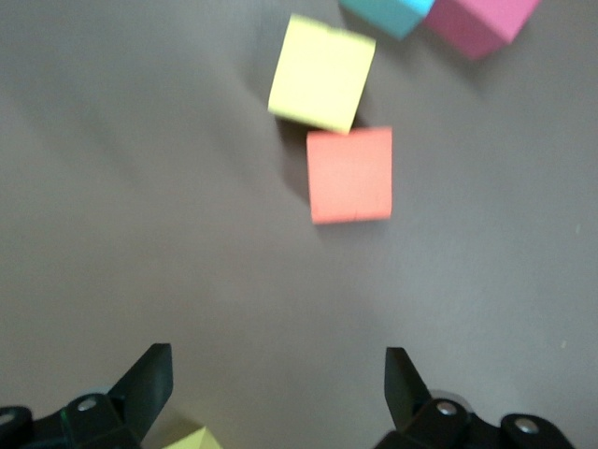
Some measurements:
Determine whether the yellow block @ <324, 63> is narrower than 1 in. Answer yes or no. no
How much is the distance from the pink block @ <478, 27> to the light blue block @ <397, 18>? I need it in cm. Close to 6 cm.
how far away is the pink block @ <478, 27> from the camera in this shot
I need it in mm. Depth: 250 mm.
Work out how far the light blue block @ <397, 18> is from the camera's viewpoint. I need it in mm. 262 mm or so.
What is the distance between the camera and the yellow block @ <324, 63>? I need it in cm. Maybe 24 cm.
